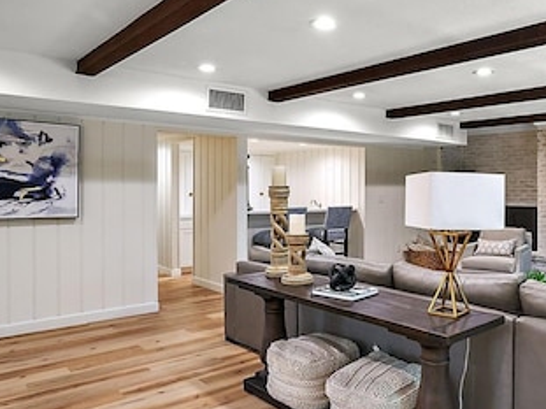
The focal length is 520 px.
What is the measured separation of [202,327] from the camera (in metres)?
5.14

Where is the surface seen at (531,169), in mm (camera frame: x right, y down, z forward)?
(4145, -567, 7775)

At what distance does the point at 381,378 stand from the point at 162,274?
636 centimetres

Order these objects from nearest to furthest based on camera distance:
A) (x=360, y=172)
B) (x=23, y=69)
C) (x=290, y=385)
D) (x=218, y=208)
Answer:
(x=290, y=385) → (x=23, y=69) → (x=218, y=208) → (x=360, y=172)

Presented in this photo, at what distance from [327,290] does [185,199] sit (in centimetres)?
590

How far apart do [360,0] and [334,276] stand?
1.55 m

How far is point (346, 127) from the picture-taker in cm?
618

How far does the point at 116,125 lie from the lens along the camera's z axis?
5615 millimetres

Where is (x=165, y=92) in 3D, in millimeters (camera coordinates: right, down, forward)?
(-905, -995, 4873)

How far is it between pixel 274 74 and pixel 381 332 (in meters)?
2.60

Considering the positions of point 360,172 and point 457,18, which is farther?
point 360,172

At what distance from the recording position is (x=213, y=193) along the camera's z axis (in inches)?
278

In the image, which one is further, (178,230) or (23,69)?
(178,230)

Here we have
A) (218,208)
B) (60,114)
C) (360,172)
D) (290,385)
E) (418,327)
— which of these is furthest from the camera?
(360,172)

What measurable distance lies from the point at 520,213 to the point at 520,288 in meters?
6.08

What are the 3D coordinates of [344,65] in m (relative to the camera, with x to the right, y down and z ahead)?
(0.62, -1.16, 4.33)

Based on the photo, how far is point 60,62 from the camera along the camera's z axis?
4.43 m

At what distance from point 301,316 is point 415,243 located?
17.4 ft

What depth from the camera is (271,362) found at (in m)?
3.21

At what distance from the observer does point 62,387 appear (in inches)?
149

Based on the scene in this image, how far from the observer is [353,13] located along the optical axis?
10.0 ft

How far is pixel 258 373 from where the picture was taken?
11.6 ft
